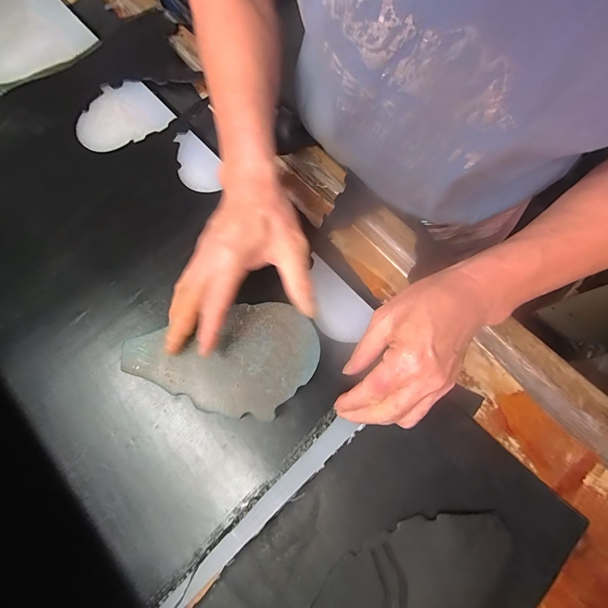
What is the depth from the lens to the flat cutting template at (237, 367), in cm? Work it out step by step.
Edge pixels: (120, 358), (320, 358)
Physical span across the line of sight ≈ 18.3 cm
Span in pixels = 320 − 120 = 200 px
Focal length ≈ 320 px
Distance = focal length × physical span ÷ span in pixels = 320 × 18.3 ÷ 200 = 29.3 cm
